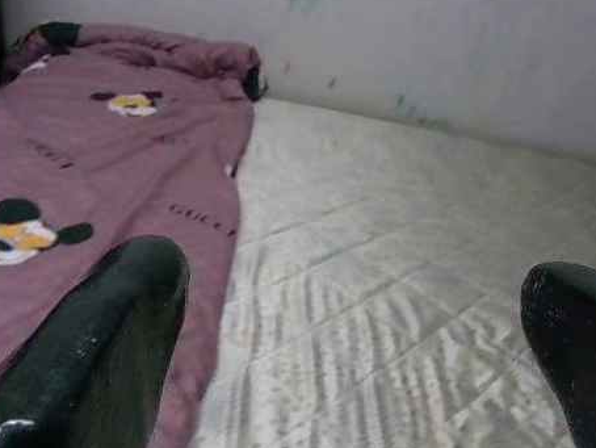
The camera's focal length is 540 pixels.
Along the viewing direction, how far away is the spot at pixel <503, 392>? 58.2 centimetres
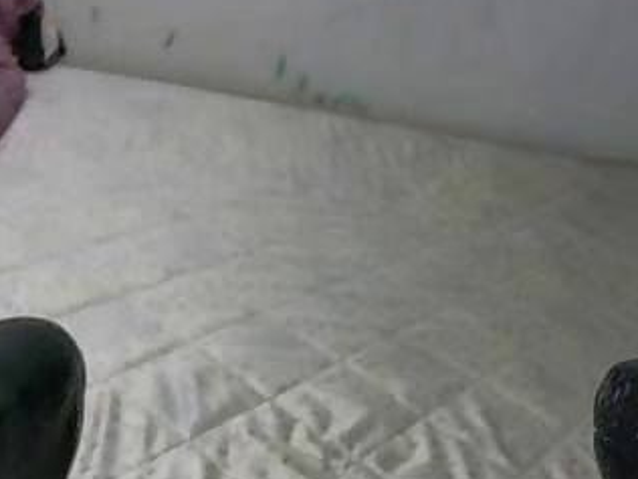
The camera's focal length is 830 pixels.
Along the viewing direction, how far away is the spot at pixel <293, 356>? 71.5 centimetres
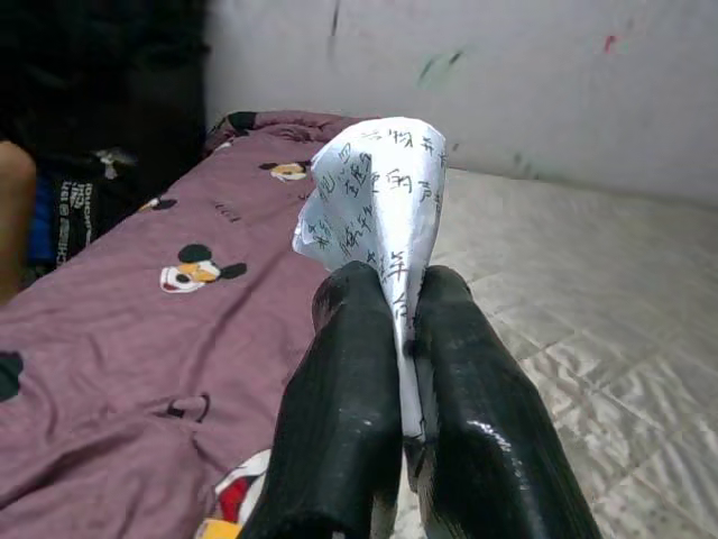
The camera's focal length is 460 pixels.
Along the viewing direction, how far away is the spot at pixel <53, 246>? 116.0 centimetres
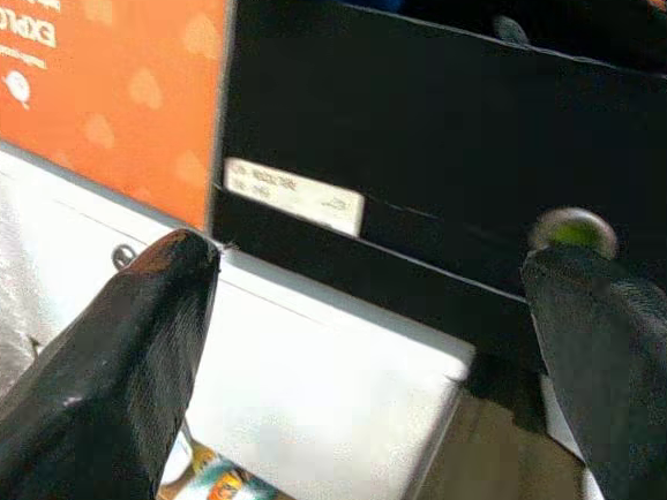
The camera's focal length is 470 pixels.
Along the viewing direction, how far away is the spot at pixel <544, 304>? 9.2 centimetres
